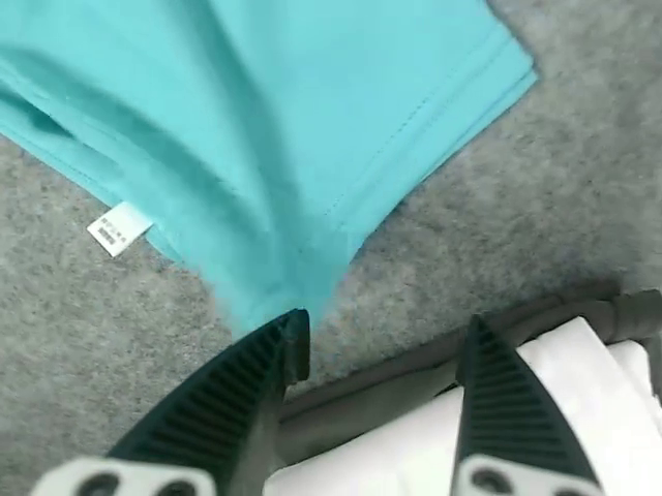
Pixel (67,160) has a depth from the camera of 170 mm.
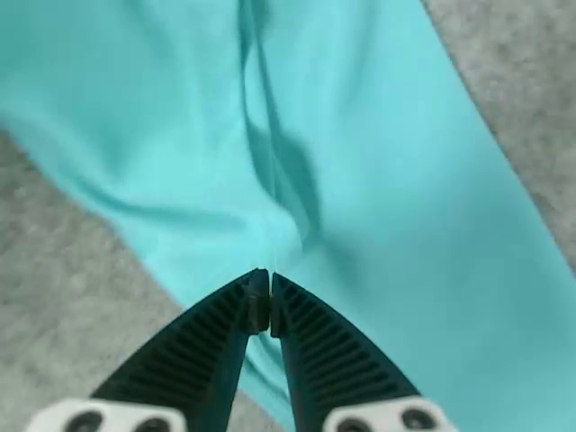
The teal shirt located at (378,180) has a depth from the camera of 155 mm.
